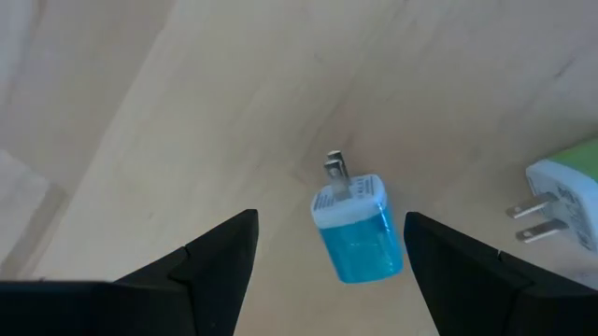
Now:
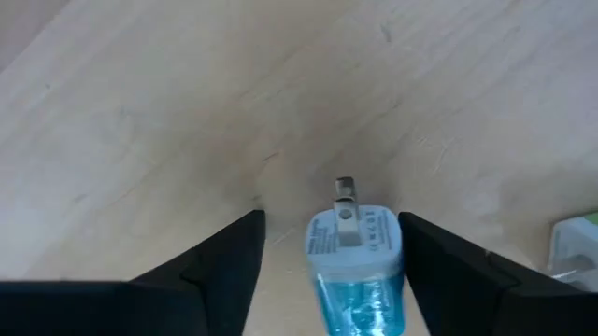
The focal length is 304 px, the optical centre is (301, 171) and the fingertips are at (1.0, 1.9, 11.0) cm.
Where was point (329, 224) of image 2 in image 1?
[329, 193]
